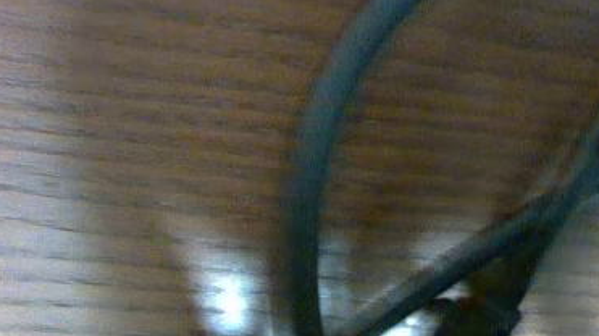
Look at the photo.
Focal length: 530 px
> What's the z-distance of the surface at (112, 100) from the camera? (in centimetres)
About 8.0 cm
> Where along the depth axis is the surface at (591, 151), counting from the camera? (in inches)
About 3.2 in
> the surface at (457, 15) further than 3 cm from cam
Yes
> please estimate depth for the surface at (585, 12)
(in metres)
About 0.075 m
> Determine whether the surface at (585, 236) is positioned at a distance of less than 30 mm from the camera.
No
